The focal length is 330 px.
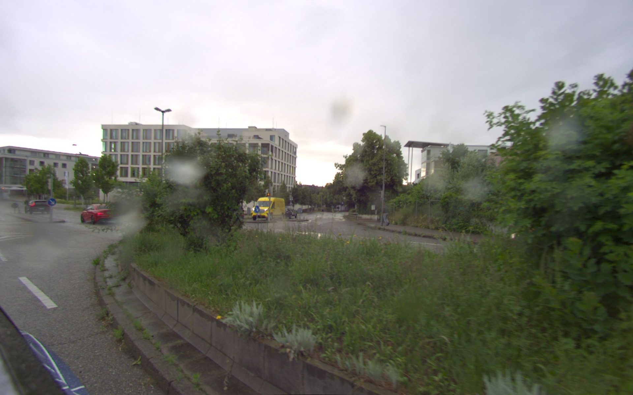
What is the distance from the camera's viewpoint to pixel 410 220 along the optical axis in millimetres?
24338

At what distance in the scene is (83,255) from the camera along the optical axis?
31.2ft

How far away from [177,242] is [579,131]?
22.2ft

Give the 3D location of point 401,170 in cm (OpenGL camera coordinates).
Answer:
(1088, 310, -3994)

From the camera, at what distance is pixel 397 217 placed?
29012 millimetres

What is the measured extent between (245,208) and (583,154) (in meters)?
4.79

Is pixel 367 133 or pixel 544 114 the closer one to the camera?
pixel 544 114

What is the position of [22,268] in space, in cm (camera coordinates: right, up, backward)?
(-678, -165, -771)

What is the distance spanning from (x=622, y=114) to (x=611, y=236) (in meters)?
1.09

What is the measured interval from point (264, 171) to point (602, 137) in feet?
14.9

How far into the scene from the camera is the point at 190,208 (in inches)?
218

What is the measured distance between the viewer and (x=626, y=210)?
2.22 m

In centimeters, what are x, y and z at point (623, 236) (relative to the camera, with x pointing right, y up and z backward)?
(208, -26, -219)

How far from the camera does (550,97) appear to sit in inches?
127

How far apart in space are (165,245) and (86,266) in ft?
8.65

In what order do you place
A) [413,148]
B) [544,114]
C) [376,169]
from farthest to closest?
[413,148] → [376,169] → [544,114]

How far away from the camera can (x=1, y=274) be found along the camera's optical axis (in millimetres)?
7063

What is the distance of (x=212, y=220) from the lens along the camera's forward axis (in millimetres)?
5924

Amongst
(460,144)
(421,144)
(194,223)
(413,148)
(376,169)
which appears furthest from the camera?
(413,148)

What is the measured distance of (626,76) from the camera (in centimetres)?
275

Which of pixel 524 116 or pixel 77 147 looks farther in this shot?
pixel 77 147

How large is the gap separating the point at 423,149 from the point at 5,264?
7369 cm

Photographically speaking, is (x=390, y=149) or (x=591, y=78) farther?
(x=390, y=149)
